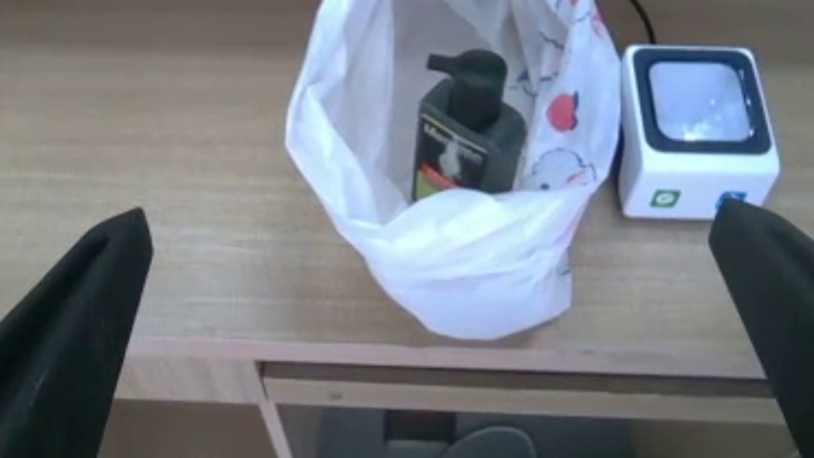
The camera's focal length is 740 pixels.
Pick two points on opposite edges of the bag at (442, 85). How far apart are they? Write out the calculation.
Real span: about 20.9 cm
Edges: (309, 46), (617, 137)
Span in the image = sqrt((617 - 309)^2 + (137 - 46)^2) = 321 px
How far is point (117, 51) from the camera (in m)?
0.608
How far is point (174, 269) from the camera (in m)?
0.489
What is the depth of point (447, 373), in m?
0.526
